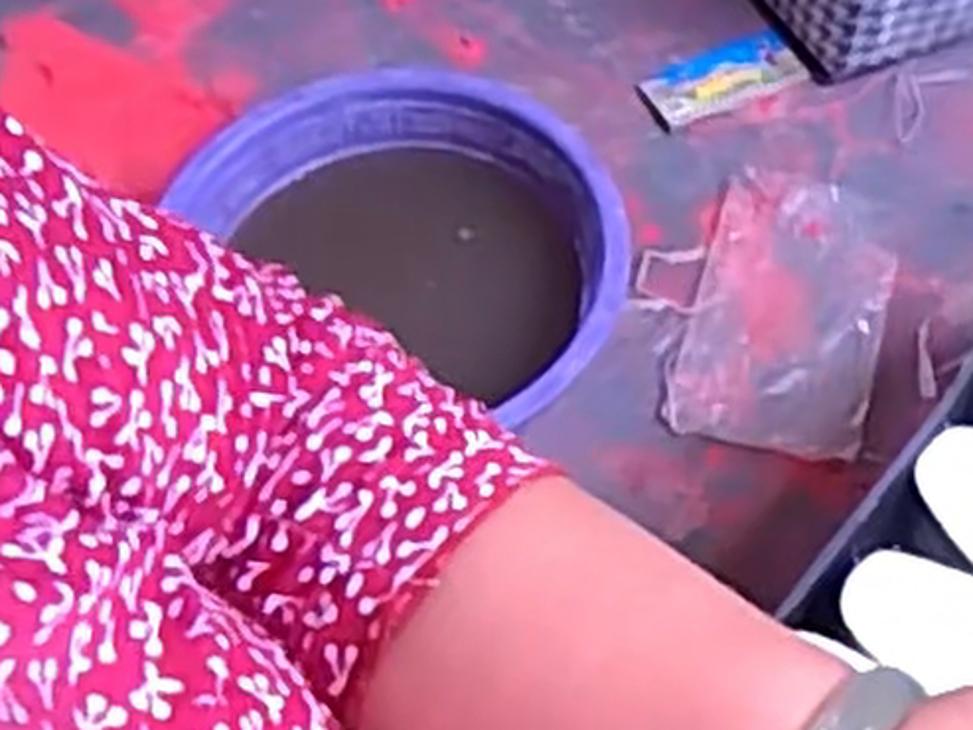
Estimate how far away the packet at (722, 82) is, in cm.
114.5
